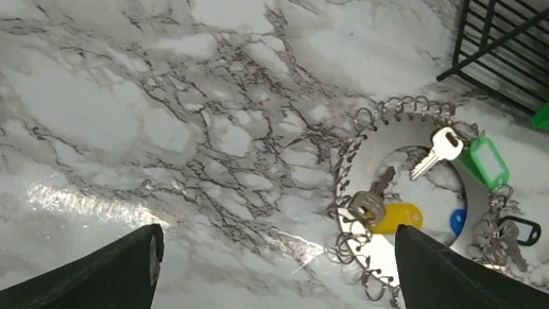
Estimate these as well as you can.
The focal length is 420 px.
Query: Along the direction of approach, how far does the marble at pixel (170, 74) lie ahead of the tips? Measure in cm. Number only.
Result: 15.4
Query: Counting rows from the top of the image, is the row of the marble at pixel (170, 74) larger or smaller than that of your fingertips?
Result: smaller
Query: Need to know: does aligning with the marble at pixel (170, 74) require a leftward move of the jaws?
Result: yes
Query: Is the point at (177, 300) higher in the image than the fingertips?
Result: no
